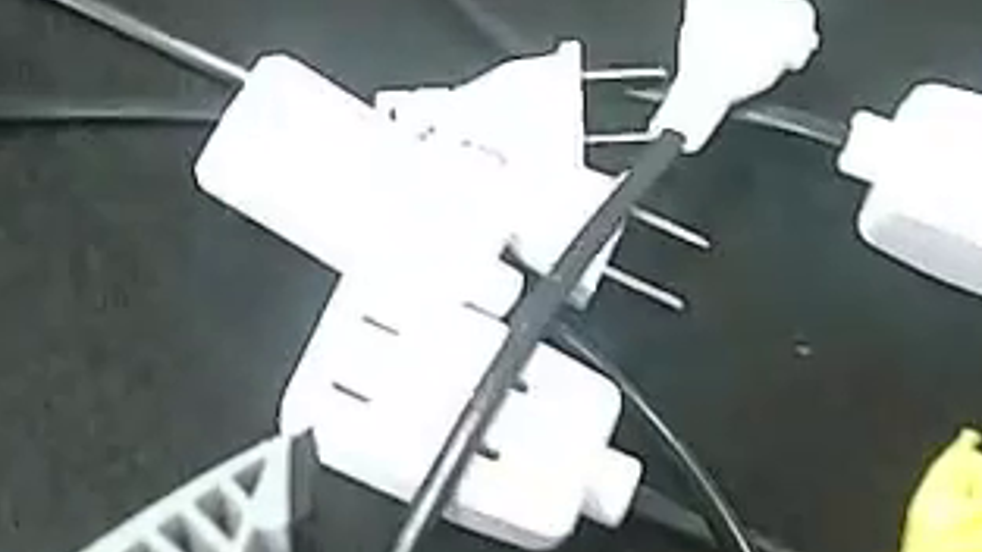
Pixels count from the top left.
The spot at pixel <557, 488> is 1.6cm above the tabletop.
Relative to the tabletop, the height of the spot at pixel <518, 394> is 1.7cm.
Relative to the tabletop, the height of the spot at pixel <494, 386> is 2.2cm.
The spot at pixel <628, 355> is 0.0cm above the tabletop.
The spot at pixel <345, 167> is 2.0cm above the tabletop.
